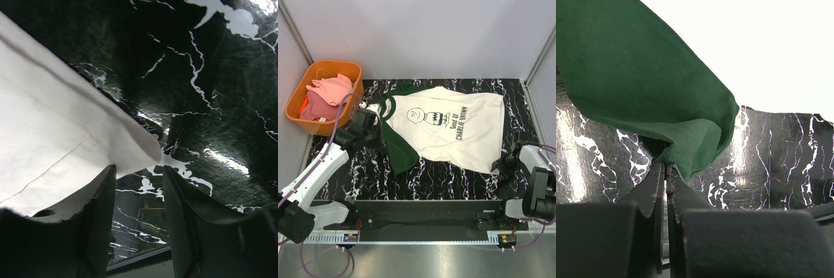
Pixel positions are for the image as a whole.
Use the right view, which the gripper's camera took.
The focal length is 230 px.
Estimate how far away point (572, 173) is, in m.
0.29
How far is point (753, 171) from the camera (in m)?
0.36
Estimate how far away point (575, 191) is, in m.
0.30
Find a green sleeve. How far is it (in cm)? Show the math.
Location: (634, 66)
Endpoints: (586, 117), (673, 30)
Span in pixels = √((673 - 586)² + (117 - 30)²) = 123 px
Real span ≈ 15.1 cm
Distance from the camera = focal length × real span / span in pixels = 230 × 15.1 / 123 = 28.2 cm
